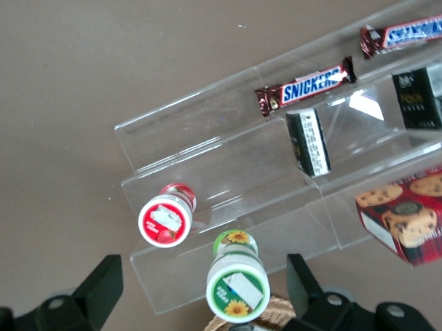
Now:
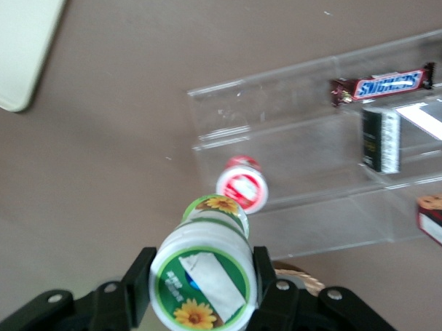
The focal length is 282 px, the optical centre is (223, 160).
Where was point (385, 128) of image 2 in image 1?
[307, 129]
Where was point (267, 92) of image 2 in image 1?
[197, 113]
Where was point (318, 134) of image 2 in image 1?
[249, 146]
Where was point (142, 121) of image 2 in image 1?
[73, 165]
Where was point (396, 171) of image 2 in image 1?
[327, 171]
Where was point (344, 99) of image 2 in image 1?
[273, 106]
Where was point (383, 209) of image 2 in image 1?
[324, 215]
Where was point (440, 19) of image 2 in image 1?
[349, 15]
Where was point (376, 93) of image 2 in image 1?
[302, 95]
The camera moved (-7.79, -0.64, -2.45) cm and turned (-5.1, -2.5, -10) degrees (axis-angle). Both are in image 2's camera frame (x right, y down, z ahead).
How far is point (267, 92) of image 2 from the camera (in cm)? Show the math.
In image 1: (197, 113)
Lens distortion: small
With the camera's turn undone = (197, 113) rotated by (5.1, 2.5, 10) degrees = (220, 84)
Disparity in x = 220 − 267 = -47 px
Pixels from centre = 220 − 223 = -3 px
Depth = (focal length × move right − pixels from centre × move ahead) ÷ disparity = (282 × (-7.79) − (-3) × (-2.45)) ÷ (-47) = (-2196.78 − 7.35) ÷ (-47) = -2204.13 ÷ (-47) = 46.9 cm
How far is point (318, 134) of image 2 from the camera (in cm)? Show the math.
In image 1: (249, 146)
Lens distortion: small
With the camera's turn undone = (249, 146) rotated by (5.1, 2.5, 10) degrees = (266, 127)
Disparity in x = 266 − 318 = -52 px
Pixels from centre = 266 − 223 = 43 px
Depth = (focal length × move right − pixels from centre × move ahead) ÷ disparity = (282 × (-7.79) − 43 × (-2.45)) ÷ (-52) = (-2196.78 − (-105.35)) ÷ (-52) = -2091.43 ÷ (-52) = 40.2 cm
